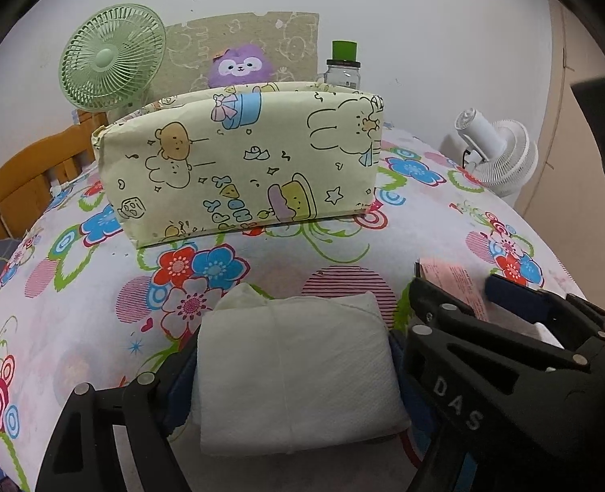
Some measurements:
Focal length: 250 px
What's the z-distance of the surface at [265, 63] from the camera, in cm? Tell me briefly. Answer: That's 42.7 centimetres.
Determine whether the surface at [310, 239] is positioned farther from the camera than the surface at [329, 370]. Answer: Yes
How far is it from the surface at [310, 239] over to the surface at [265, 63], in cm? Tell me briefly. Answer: Approximately 47.4 centimetres.
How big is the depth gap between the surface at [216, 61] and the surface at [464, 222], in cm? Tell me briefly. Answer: I'd say 20.4 centimetres.
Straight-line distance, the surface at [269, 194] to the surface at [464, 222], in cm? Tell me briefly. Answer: Close to 18.6 centimetres.
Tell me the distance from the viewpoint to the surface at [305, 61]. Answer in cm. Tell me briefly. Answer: Roughly 49.3 centimetres from the viewpoint.
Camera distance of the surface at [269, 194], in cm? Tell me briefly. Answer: The camera is 16.4 centimetres from the surface at [269, 194].
